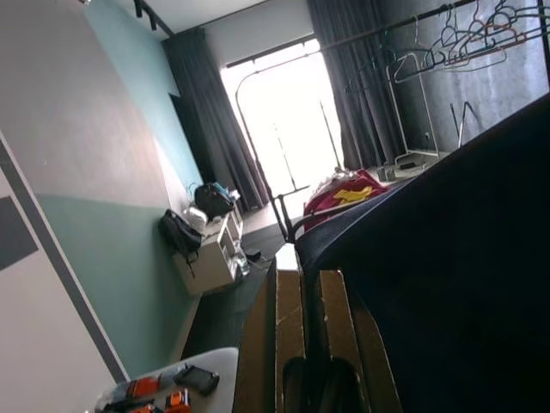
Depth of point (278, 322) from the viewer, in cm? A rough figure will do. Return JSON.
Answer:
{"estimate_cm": 7}
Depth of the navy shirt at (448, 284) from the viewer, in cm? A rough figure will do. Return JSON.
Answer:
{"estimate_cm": 11}
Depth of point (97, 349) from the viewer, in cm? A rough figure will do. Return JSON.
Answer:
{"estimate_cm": 134}
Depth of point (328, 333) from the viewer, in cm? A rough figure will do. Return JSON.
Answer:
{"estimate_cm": 7}
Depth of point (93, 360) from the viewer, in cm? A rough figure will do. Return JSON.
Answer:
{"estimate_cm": 130}
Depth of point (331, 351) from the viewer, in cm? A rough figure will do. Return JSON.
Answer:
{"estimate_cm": 7}
